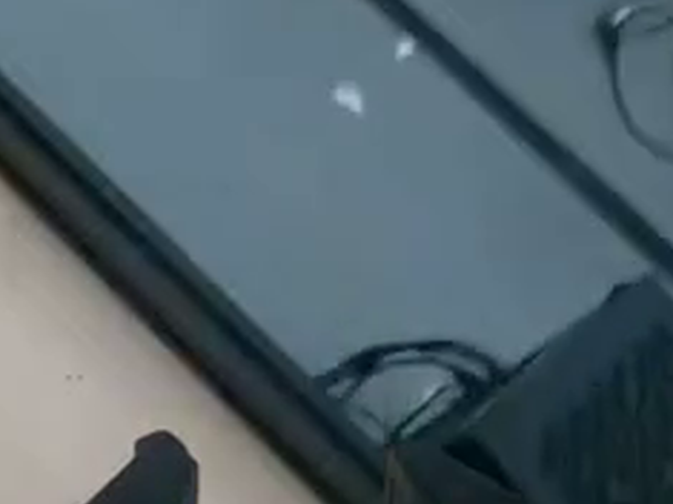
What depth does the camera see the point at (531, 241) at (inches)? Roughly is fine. about 59 inches
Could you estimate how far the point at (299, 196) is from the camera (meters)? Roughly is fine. about 1.35 meters
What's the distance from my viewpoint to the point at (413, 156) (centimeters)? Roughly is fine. about 148 centimeters
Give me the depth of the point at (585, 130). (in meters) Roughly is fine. about 1.72 meters
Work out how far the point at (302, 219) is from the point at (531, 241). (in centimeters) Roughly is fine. about 39 centimeters
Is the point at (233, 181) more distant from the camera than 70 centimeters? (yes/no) yes
